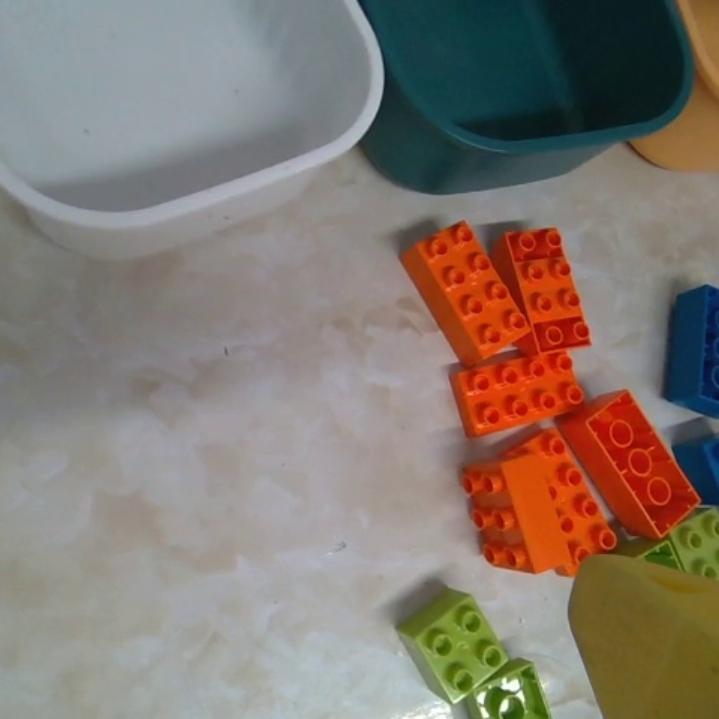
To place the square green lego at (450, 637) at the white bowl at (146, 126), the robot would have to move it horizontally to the left in the image.
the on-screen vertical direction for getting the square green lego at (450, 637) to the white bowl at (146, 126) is up
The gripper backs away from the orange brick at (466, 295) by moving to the left.
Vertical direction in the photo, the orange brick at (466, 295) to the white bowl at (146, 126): up.
